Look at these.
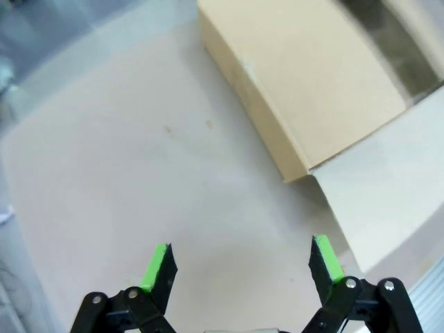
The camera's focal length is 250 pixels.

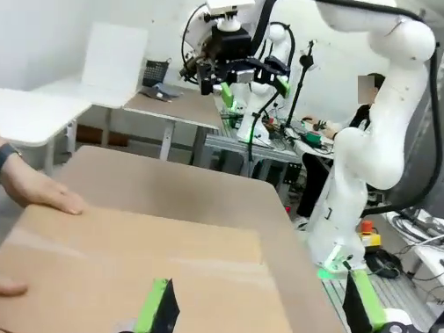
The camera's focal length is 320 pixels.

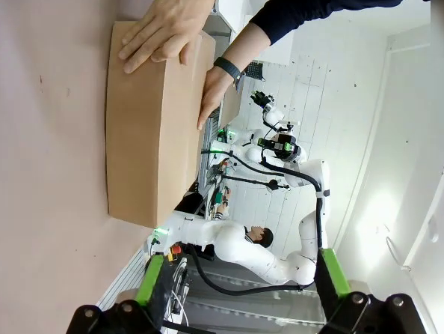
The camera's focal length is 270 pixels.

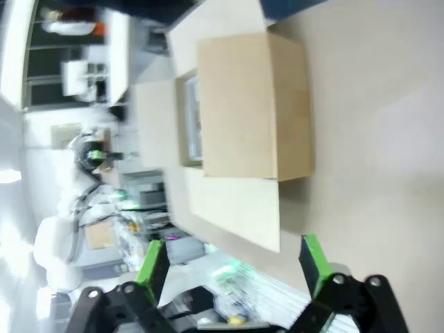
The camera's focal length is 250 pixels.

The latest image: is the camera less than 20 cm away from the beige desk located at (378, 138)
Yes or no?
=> No
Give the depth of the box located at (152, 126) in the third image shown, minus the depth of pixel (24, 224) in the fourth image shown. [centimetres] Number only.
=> -272.8
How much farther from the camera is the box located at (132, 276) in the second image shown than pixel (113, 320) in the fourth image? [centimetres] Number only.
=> 25.0
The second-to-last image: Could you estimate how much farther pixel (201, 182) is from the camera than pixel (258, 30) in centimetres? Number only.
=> 148.5
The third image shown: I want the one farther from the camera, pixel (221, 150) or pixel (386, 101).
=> pixel (386, 101)
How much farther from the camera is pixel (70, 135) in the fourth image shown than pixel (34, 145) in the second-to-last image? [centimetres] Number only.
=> 381.0
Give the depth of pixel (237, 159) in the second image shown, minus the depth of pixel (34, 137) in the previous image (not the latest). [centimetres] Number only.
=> 196.3
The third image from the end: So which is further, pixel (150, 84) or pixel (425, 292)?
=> pixel (150, 84)
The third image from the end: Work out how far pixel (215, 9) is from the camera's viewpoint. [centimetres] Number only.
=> 47.4
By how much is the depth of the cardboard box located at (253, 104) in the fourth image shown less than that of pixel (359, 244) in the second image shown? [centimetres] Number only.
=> 47.0
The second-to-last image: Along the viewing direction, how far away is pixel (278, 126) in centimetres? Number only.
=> 103.3
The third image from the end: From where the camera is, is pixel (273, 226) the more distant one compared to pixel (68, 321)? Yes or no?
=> Yes
